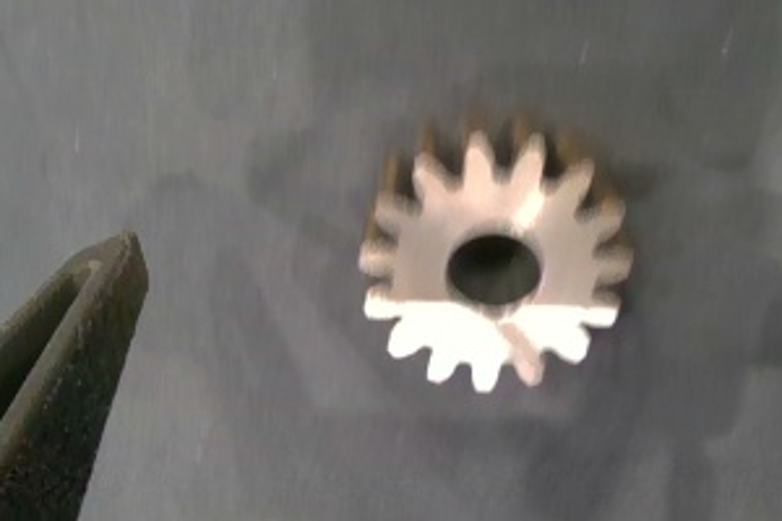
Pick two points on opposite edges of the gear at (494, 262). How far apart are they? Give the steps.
True size ≈ 3.9 cm
Edge pixels: (475, 132), (509, 364)
Size in pixels = sqrt((509 - 475)^2 + (364 - 132)^2) = 234 px
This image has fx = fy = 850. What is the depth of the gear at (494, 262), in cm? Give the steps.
Distance = focal length * true size / size in pixels = 850 * 3.9 / 234 = 14.2 cm
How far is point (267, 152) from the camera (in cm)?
15.2
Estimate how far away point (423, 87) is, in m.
0.146
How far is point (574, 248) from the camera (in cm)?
13.0
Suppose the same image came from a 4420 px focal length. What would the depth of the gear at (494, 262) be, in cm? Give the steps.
Distance = focal length * true size / size in pixels = 4420 * 3.9 / 234 = 73.7 cm
